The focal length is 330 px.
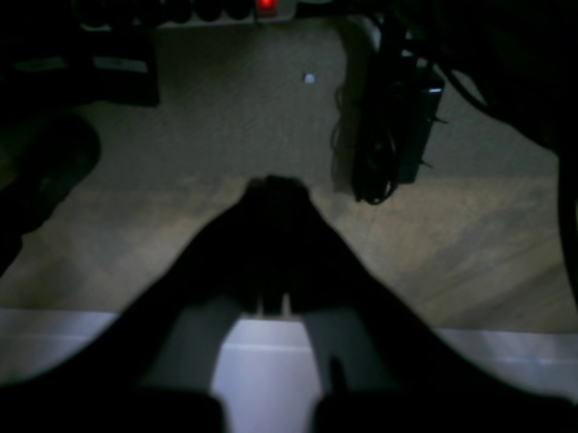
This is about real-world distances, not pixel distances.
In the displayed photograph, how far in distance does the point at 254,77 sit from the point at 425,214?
532 millimetres

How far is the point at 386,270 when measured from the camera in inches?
38.34

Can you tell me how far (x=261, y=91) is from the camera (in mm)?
626

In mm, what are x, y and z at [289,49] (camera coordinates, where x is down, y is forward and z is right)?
(-294, 577, 0)

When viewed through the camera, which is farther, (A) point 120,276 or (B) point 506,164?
(A) point 120,276

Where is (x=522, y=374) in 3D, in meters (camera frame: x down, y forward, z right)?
(0.526, 1.124, 0.773)

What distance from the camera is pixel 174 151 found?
0.71m

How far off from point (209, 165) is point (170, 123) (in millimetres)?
122

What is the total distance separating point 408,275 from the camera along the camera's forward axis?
3.231ft

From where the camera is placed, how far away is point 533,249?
0.91 m

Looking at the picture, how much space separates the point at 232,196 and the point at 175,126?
0.21m

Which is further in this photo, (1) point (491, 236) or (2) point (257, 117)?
(1) point (491, 236)

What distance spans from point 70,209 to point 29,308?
57.4cm

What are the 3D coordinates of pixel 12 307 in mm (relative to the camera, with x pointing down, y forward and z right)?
(334, 1120, -1014)

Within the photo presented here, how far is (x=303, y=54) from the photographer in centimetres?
58.4

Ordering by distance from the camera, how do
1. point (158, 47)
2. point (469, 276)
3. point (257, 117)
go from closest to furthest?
point (158, 47) < point (257, 117) < point (469, 276)

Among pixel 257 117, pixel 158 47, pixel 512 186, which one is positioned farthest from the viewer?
pixel 512 186

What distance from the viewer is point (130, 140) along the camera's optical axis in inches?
27.05

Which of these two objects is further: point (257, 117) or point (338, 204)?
point (338, 204)

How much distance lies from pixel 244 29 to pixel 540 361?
1.37m

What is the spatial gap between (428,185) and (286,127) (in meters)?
0.36

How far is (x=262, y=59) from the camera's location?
0.59m

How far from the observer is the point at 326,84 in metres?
0.62
